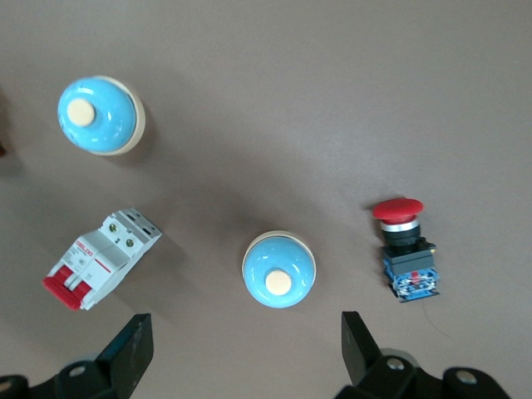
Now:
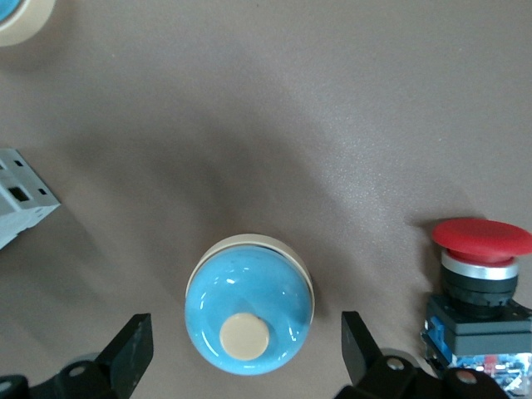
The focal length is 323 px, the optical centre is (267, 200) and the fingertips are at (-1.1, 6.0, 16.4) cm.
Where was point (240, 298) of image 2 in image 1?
[272, 264]
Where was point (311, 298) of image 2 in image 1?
[312, 261]
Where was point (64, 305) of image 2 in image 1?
[173, 292]
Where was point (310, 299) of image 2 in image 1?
[312, 262]
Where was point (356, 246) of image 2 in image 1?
[333, 227]
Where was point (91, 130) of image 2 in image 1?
[173, 189]
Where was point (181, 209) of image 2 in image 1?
[230, 223]
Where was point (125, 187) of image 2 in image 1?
[196, 217]
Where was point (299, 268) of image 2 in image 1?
[303, 245]
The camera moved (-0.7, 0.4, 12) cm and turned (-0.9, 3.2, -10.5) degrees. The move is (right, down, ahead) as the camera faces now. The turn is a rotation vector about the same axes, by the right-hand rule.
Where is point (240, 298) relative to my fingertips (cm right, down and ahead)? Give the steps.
Same point in image 1: (272, 264)
Lens distortion: small
Without the rotation = (272, 264) rotated by (0.9, -3.2, 10.5) degrees = (243, 257)
Shift in y = 257 - 298 = -41 px
Pixels from centre = 257 - 200 = 57 px
Depth = (focal length * move down - pixels from centre * move ahead) / shift = (323 * 0.4 - 57 * 12) / (-41) = (129.2 - 684) / (-41) = -554.8 / (-41) = 13.5 cm
Right of the camera = (x - centre x) * depth / focal length = (240 - 267) * 13.5 / 323 = -1.1 cm
Down from the camera = (y - centre y) * depth / focal length = (298 - 200) * 13.5 / 323 = 4.1 cm
Offset = (right, down, depth) - fingertips = (-1.1, 4.1, 13.5) - (-1.1, 6.0, 16.4) = (0.0, -1.9, -2.9) cm
Would the fingertips close on that exact spot? no
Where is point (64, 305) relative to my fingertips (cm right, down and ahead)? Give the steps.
Same point in image 1: (173, 292)
Lens distortion: small
Without the rotation = (173, 292) rotated by (0.9, -3.2, 10.5) degrees = (138, 268)
Shift in x = 138 - 64 = 74 px
Pixels from centre = 138 - 267 = -129 px
Depth = (focal length * move right - pixels from centre * move ahead) / shift = (323 * (-0.7) - (-129) * 12) / 74 = (-226.1 - (-1548)) / 74 = 1321.9 / 74 = 17.9 cm
Right of the camera: about -11.5 cm
Down from the camera: about 5.9 cm
Offset = (right, down, depth) - fingertips = (-11.5, 5.9, 17.9) - (-1.1, 6.0, 16.4) = (-10.4, -0.1, 1.5) cm
Would the fingertips close on that exact spot? no
